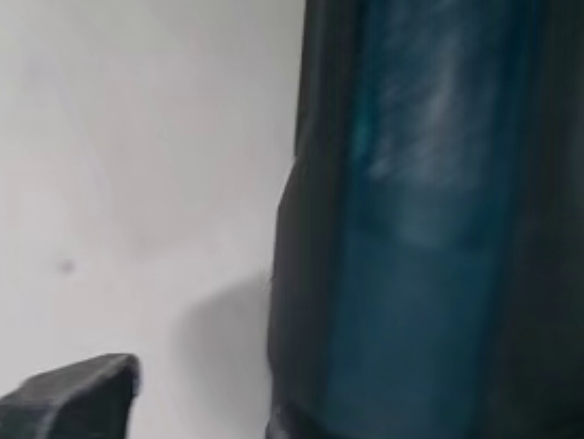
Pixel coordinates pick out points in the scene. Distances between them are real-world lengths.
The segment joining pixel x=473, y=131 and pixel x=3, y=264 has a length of seven centimetres.
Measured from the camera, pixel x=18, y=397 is eight centimetres away.
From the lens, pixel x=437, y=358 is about eight centimetres away.
